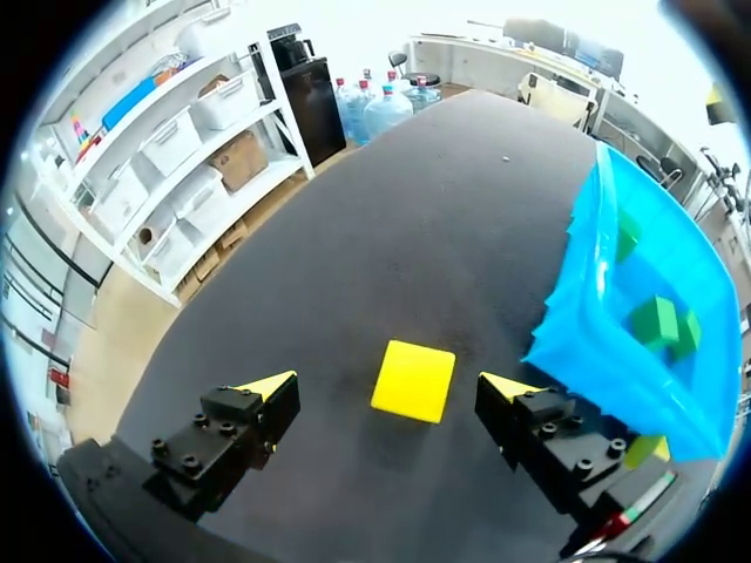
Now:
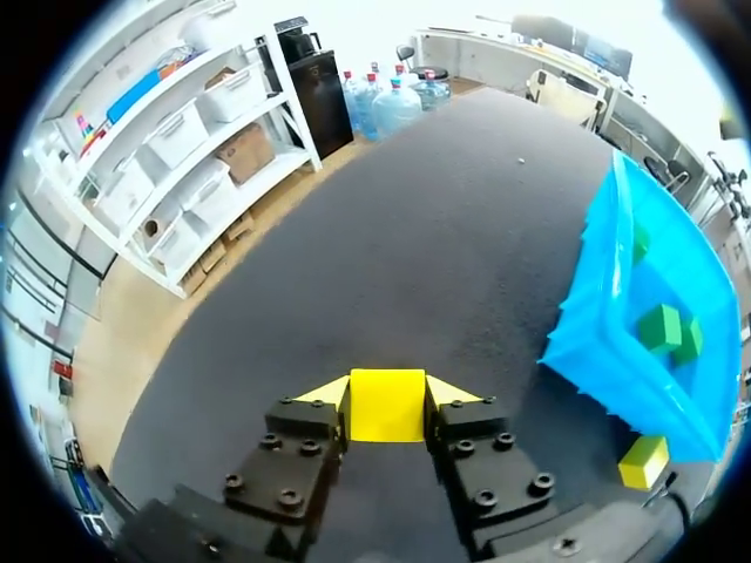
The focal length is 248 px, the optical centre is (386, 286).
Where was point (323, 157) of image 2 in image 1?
[315, 164]
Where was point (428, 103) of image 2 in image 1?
[419, 109]
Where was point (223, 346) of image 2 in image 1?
[208, 348]
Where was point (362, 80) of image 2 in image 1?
[354, 87]
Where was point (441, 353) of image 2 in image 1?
hidden
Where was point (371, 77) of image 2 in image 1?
[363, 84]
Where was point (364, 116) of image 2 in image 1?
[356, 123]
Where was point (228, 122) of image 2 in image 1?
[221, 130]
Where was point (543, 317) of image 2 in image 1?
[528, 315]
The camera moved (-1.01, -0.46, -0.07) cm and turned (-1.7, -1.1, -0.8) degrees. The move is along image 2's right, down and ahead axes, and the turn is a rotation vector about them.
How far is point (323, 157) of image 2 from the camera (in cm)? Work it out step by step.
Match in image 1: (315, 164)
Lens distortion: too large to triangulate
Depth ≈ 133.9 cm
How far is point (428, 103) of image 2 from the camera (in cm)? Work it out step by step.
Match in image 1: (419, 109)
Lens distortion: too large to triangulate
Depth ≈ 108.5 cm
